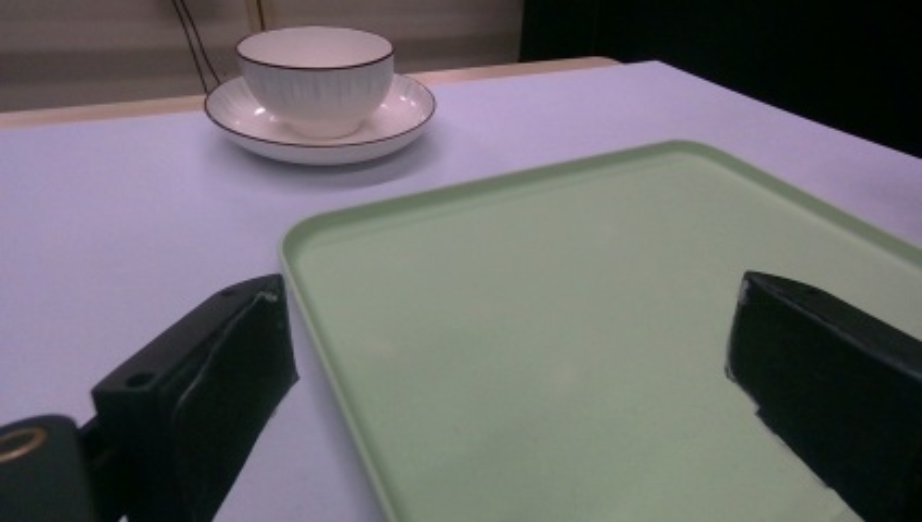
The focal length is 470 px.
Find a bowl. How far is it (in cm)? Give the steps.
Location: (318, 70)
Edge pixels: (246, 82), (390, 82)
Size in pixels = 390 − 246 = 144 px
Physical size ≈ 10.3 cm
Depth = focal length × physical size ÷ size in pixels = 470 × 10.3 ÷ 144 = 33.6 cm
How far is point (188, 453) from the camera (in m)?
0.061
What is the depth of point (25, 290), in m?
0.242
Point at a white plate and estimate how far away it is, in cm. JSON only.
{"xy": [290, 146], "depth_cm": 32.4}
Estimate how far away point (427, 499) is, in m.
0.174
